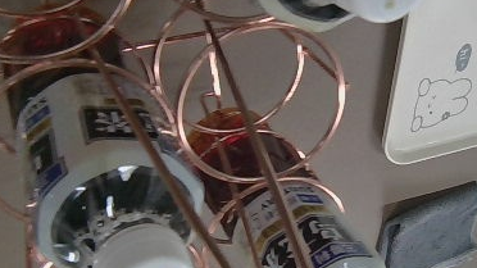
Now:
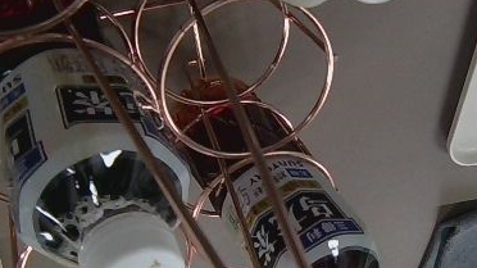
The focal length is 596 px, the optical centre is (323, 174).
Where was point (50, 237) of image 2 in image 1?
moved
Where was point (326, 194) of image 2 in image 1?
moved
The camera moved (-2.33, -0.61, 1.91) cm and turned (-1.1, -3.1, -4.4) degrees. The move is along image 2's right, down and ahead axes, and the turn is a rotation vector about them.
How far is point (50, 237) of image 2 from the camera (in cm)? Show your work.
In image 1: it moved, so can't triangulate
Estimated depth ≈ 23.0 cm
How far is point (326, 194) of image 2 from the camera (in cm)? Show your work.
In image 1: it moved, so can't triangulate
Estimated depth ≈ 31.3 cm
